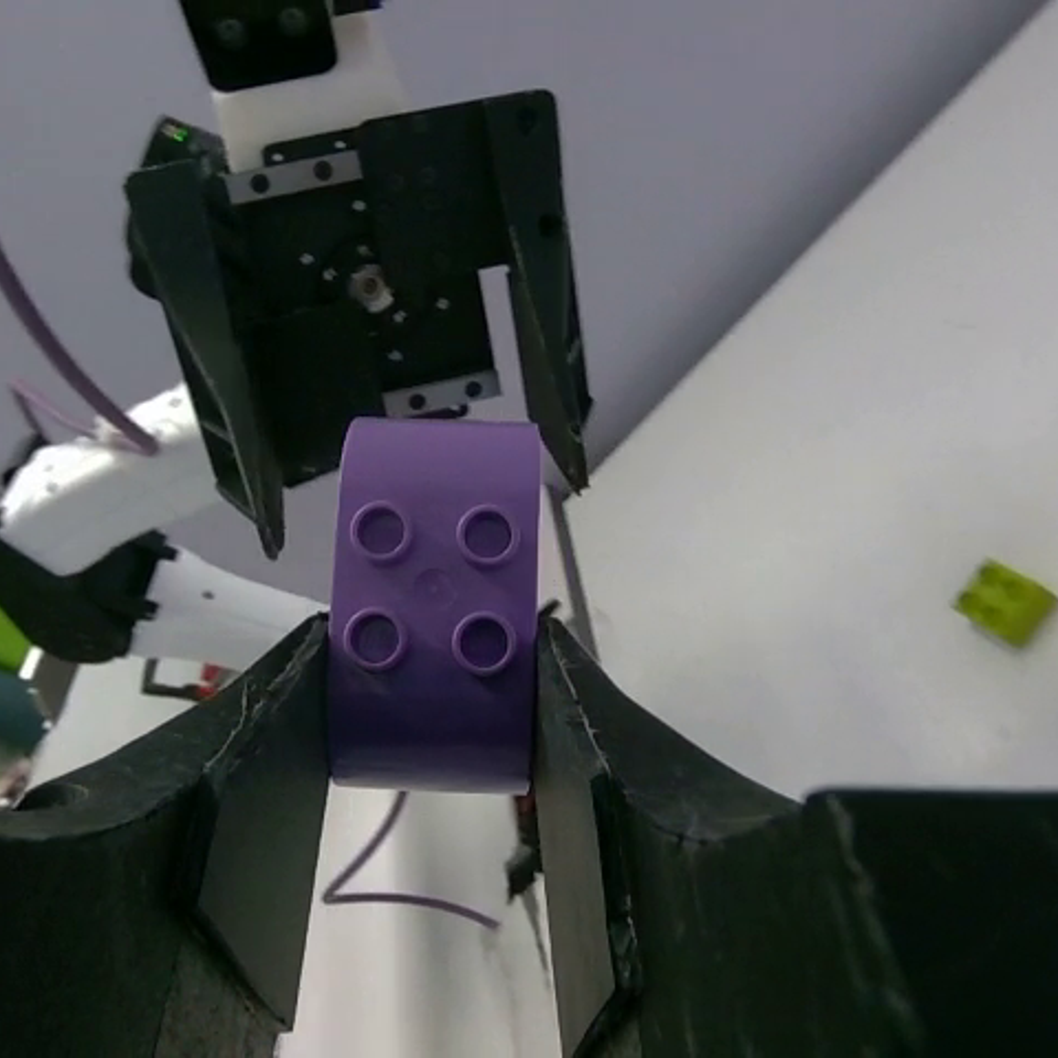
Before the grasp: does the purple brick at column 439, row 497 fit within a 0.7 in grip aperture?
Nope.
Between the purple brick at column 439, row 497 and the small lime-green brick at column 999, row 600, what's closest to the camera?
The purple brick.
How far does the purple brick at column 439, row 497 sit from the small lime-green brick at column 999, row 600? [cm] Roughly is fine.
40 cm.
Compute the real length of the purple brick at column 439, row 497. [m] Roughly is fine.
0.06 m.
